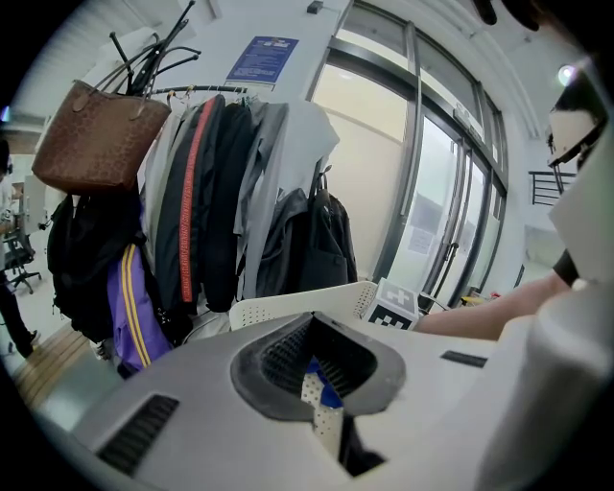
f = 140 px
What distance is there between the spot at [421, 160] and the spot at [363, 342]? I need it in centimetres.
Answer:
approximately 160.0 centimetres
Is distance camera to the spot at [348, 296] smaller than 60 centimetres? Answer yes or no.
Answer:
yes
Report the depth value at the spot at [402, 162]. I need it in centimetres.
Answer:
approximately 103.5 centimetres
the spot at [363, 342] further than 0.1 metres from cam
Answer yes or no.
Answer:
no
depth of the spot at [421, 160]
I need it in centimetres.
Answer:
approximately 102.7 centimetres
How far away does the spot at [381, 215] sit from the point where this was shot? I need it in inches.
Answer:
approximately 44.0 inches
